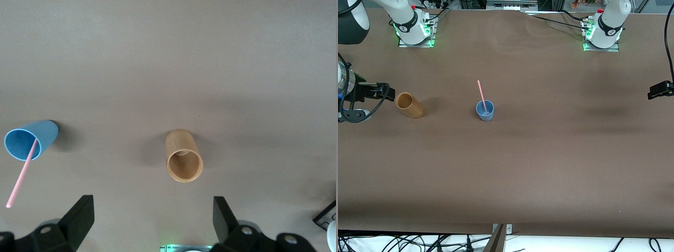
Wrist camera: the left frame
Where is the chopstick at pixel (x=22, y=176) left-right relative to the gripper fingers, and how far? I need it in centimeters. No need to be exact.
30cm to the left or so.
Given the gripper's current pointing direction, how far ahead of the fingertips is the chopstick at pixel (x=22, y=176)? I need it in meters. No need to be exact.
0.26m in the pointing direction.
